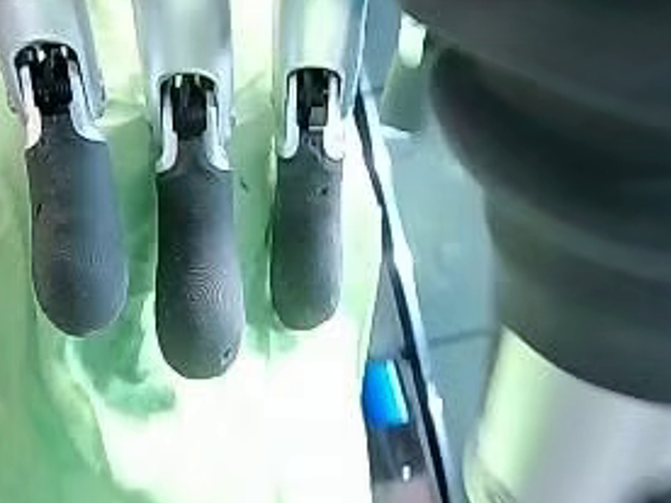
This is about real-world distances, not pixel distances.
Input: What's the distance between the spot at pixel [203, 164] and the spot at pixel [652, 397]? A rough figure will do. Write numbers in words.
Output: eight centimetres
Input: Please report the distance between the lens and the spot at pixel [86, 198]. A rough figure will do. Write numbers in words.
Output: eleven centimetres
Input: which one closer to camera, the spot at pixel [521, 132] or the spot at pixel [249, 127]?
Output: the spot at pixel [521, 132]
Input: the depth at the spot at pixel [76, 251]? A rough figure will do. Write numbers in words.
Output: eleven centimetres
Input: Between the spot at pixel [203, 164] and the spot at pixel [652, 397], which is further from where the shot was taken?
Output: the spot at pixel [203, 164]
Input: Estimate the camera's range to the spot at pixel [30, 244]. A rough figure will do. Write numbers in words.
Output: twelve centimetres
